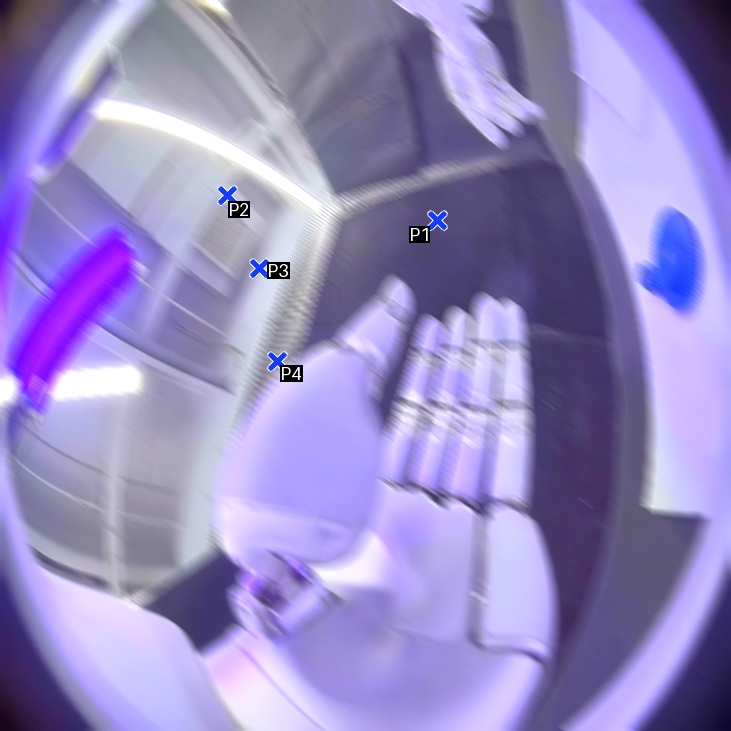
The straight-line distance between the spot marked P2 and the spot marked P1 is 6 feet.
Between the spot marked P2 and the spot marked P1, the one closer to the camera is the spot marked P1.
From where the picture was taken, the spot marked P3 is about 6 feet away.
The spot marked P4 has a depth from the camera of 4 feet.
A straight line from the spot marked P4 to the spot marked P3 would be 3 feet long.
